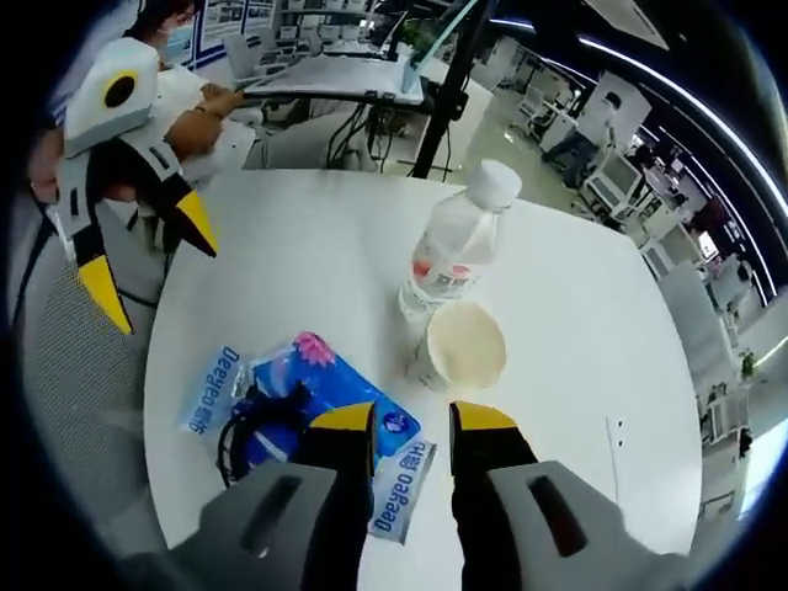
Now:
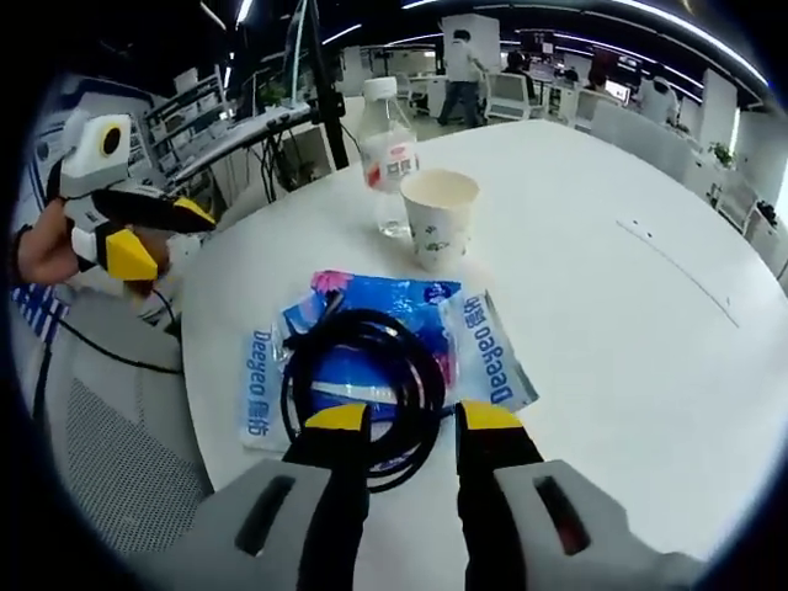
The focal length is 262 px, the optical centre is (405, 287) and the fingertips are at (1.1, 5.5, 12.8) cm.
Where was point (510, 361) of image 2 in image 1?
[406, 513]
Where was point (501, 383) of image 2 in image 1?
[389, 519]
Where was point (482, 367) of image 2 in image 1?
[385, 500]
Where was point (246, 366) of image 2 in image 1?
[205, 378]
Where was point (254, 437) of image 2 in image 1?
[191, 433]
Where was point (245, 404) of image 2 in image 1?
[194, 407]
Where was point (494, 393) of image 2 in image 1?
[379, 520]
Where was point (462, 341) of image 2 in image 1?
[386, 473]
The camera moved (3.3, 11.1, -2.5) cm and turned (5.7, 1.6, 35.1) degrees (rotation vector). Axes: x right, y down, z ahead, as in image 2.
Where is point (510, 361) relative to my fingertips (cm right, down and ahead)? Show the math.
Same point in image 1: (406, 513)
Lens distortion: too large to triangulate
Estimated depth ~ 15.5 cm
Right of the camera ~ 6.8 cm
Down from the camera ~ 4.8 cm
Offset = (right, down, depth) - fingertips = (6.8, 4.8, 15.5) - (1.1, 5.5, 12.8) = (5.7, -0.7, 2.7) cm
Is that point where the fingertips would close? no
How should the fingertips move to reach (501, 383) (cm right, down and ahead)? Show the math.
Same point in image 1: (389, 519)
Lens distortion: too large to triangulate
Estimated depth ~ 15.2 cm
Right of the camera ~ 6.2 cm
Down from the camera ~ 6.2 cm
Offset = (right, down, depth) - fingertips = (6.2, 6.2, 15.2) - (1.1, 5.5, 12.8) = (5.1, 0.7, 2.4) cm
Is that point where the fingertips would close? no
